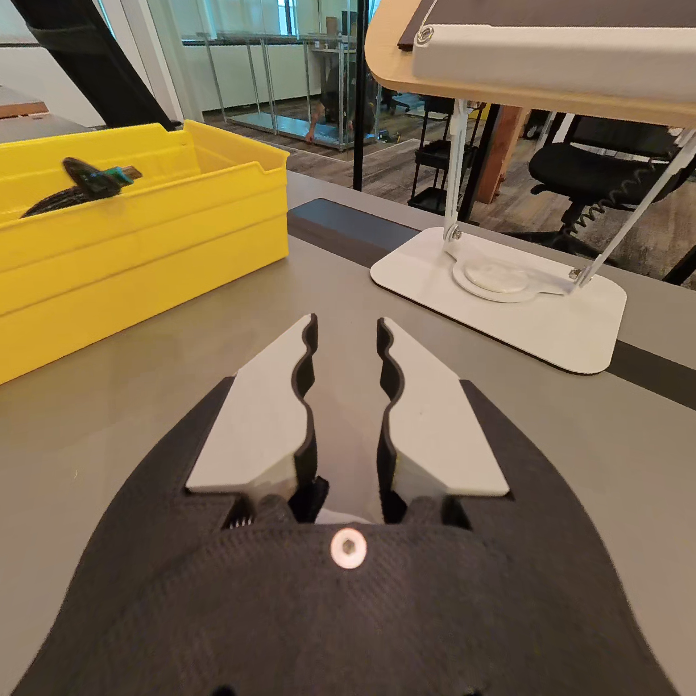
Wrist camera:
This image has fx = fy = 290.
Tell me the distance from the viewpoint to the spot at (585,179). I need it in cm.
116.2 cm
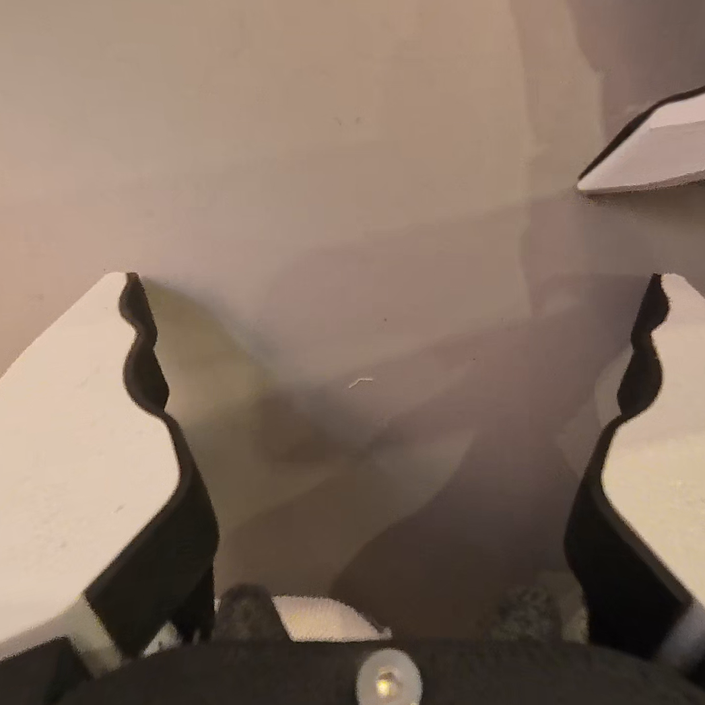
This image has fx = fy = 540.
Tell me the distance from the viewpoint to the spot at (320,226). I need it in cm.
13.7 cm
